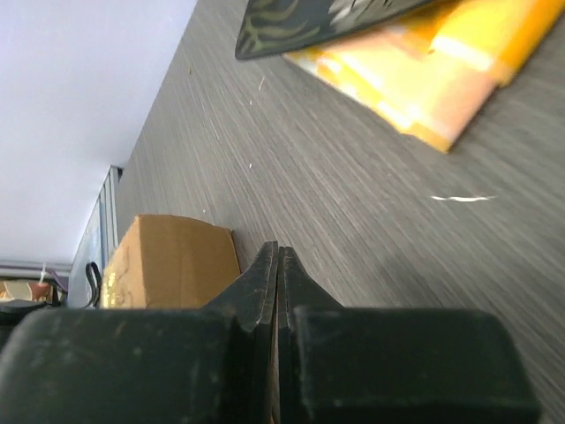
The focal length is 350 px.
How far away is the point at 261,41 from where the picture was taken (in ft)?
0.749

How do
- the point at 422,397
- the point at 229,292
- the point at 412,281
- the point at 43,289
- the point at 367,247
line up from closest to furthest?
1. the point at 422,397
2. the point at 229,292
3. the point at 412,281
4. the point at 367,247
5. the point at 43,289

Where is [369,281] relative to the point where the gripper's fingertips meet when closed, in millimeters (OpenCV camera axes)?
(44, 15, 15)

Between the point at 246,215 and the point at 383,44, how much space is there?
14.8cm

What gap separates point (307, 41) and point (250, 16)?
0.078 m

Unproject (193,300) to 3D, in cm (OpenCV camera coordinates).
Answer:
(-5.4, 5.3, 20.5)

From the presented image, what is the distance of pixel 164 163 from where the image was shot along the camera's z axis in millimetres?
414

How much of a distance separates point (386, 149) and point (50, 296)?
29.64 inches

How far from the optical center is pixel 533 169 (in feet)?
0.396

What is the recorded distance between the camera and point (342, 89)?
0.654 feet

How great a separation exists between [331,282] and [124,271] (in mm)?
134

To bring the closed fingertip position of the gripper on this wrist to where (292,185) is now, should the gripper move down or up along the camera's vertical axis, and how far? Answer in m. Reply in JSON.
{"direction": "up", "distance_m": 0.034}

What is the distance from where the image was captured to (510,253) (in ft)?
0.399

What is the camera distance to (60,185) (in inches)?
24.35

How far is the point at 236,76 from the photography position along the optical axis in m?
0.311

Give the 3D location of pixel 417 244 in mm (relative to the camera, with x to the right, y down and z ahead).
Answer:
(58, 14, 149)

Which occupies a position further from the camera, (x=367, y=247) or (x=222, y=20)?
(x=222, y=20)

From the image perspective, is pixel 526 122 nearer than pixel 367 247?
Yes

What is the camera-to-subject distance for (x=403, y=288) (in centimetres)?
15.1

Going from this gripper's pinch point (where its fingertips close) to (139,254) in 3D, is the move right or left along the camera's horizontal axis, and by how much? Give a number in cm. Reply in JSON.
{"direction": "left", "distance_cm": 8.6}

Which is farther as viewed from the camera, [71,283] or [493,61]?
[71,283]

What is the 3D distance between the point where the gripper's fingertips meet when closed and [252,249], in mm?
97

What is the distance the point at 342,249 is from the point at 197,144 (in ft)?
0.735

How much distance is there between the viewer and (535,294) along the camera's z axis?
0.373ft

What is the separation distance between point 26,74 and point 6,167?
17.3 centimetres

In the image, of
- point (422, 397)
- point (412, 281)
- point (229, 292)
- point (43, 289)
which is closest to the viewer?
point (422, 397)

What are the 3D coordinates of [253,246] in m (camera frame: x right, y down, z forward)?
(-0.021, 0.025, 0.243)
